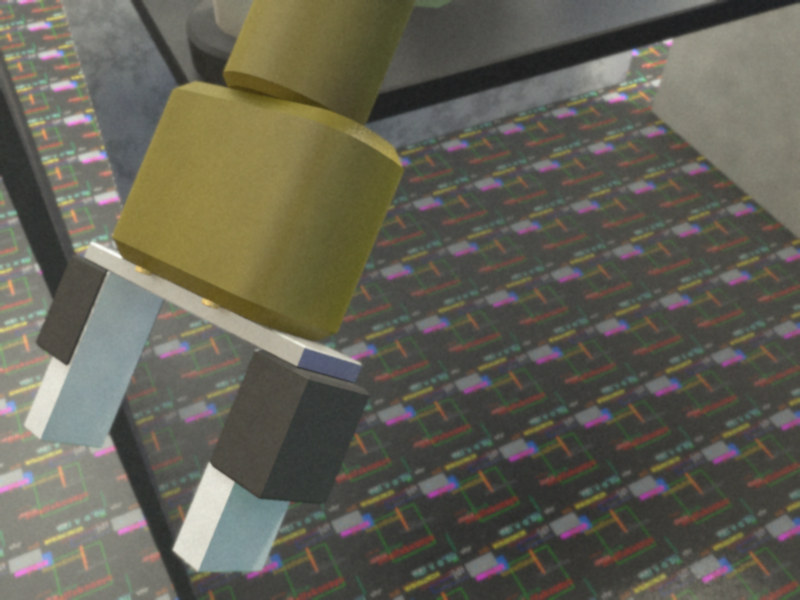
Q1. What depth would a depth sensor at the camera report for the spot at (186, 581)?
A1. The camera is 41.0 inches from the spot at (186, 581).

Q2. Range to the spot at (302, 366)?
A2. Its depth is about 8.4 inches.

Q3. Which is at less depth: the spot at (213, 32) or the spot at (336, 311)?
A3. The spot at (336, 311), I think.

Q4. Calculate the distance from the spot at (213, 32) to the spot at (302, 366).
A4. About 19.8 inches apart.

Q5. Tell me: the spot at (562, 75) or the spot at (632, 418), which is nearer the camera?
A5. The spot at (632, 418) is closer.

Q6. Tell me how far into the scene the spot at (196, 59) sits, measured from the camera.
A6. It's 25.7 inches away.

Q7. I'm wondering how far the spot at (196, 59) is from the spot at (632, 418).
A7. 45.2 inches or so.

